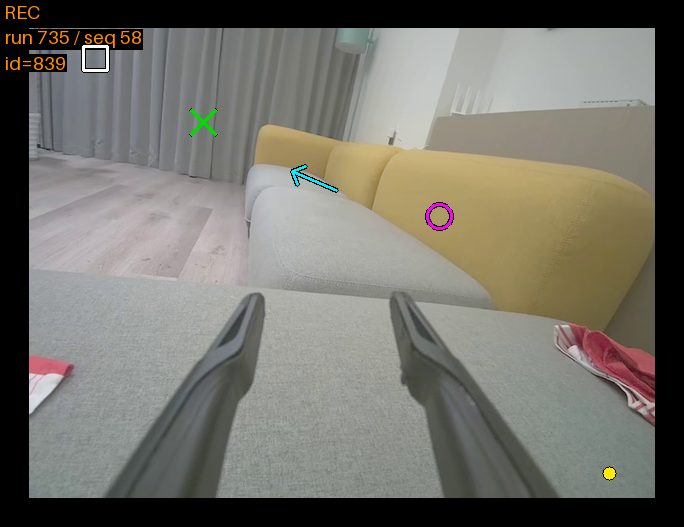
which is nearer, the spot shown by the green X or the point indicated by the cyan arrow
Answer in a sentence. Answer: Between the spot shown by the green X and the point indicated by the cyan arrow, the lens is nearest to the point indicated by the cyan arrow.
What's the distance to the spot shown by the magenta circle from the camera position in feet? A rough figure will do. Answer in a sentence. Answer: In this image, the depth of the spot shown by the magenta circle is roughly 4 feet.
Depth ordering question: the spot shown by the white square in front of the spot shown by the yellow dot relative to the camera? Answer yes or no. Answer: no
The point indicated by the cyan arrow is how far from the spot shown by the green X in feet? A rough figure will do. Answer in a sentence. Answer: The Euclidean distance from the spot shown by the green X to the point indicated by the cyan arrow measures 5 feet.
